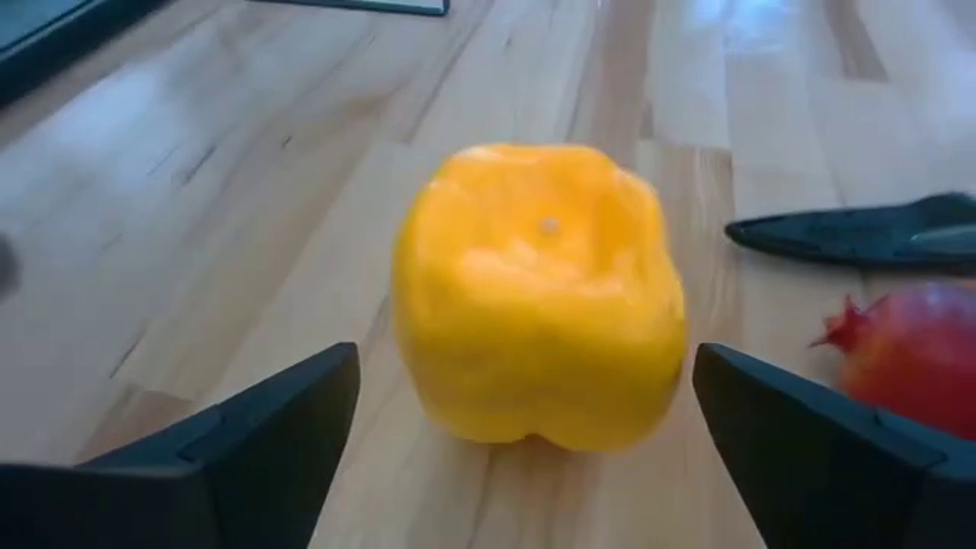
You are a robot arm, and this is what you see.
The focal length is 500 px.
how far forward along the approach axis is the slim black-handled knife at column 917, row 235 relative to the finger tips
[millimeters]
approx. 80 mm
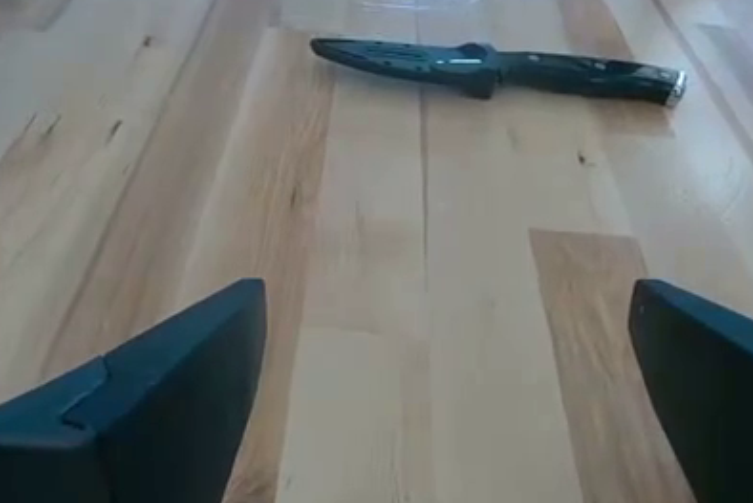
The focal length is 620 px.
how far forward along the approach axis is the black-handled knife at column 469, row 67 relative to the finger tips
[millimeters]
approx. 224 mm
